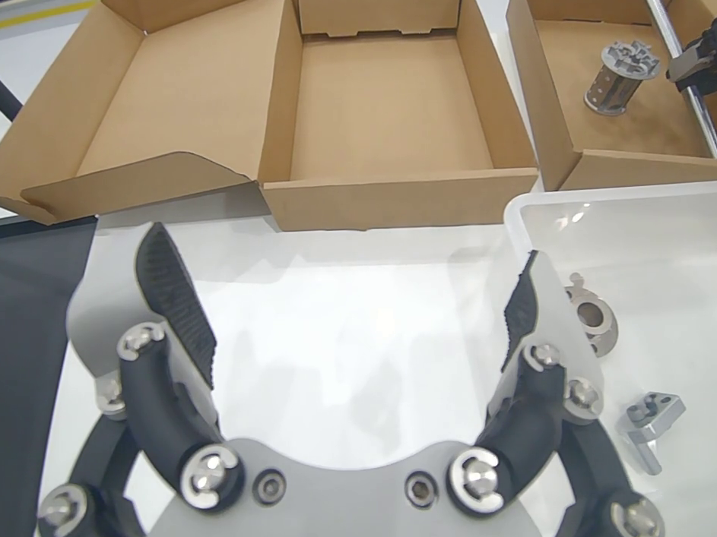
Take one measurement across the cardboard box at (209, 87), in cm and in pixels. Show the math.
Physical span ≈ 45.5 cm
Opposite edges: (40, 82), (511, 96)
Span in the image = √((511 − 40)² + (96 − 82)²) = 471 px
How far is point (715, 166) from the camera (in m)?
0.261
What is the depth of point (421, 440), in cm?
23.9
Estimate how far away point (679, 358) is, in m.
0.252
